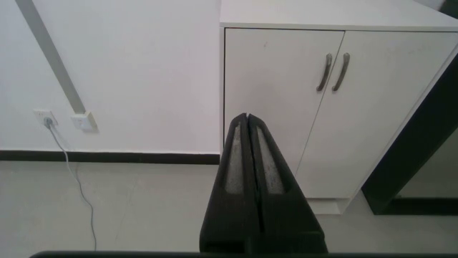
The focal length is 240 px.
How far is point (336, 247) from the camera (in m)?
0.973
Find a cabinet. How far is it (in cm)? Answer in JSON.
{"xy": [286, 93], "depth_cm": 60.3}
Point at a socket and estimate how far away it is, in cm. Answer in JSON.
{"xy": [45, 118], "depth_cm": 103.5}
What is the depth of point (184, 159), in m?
1.213
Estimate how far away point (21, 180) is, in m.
1.145
